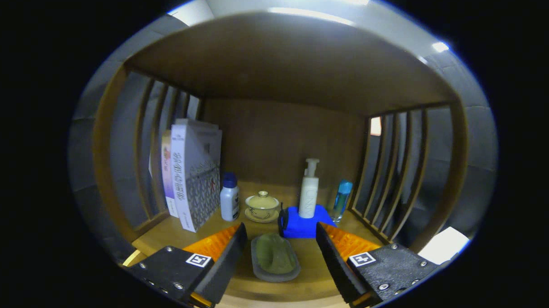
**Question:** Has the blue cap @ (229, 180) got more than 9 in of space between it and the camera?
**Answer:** Yes

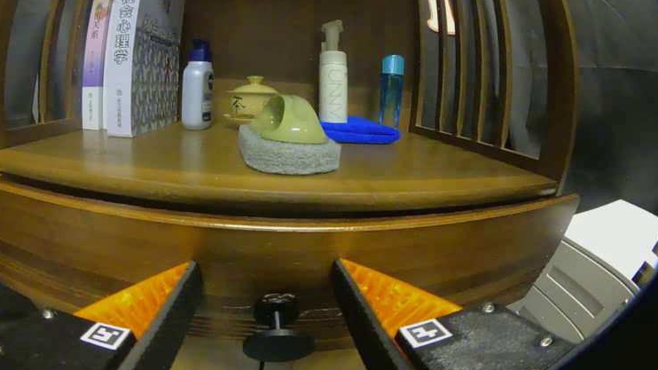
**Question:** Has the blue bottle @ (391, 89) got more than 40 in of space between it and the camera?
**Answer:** No

